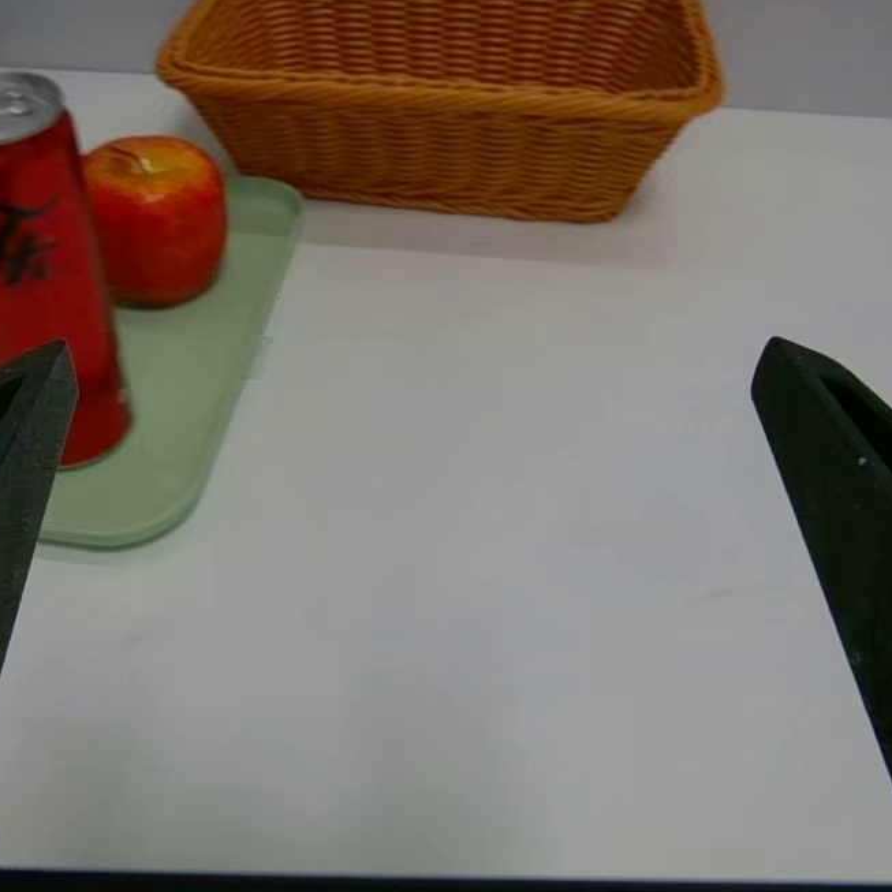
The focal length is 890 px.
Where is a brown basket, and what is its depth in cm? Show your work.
Position in the image: (452, 88)
Edges: (161, 77), (720, 99)
Size in the image = sqrt((720 - 161)**2 + (99 - 77)**2) = 559 px
Physical size ~ 27.2 cm
Distance from the camera = focal length * physical size / size in the image = 890 * 27.2 / 559 = 43.3 cm
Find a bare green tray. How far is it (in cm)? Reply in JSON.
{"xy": [124, 497], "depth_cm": 35.5}
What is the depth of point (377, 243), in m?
0.484
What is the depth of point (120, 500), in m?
0.354
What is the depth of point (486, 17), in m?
0.567
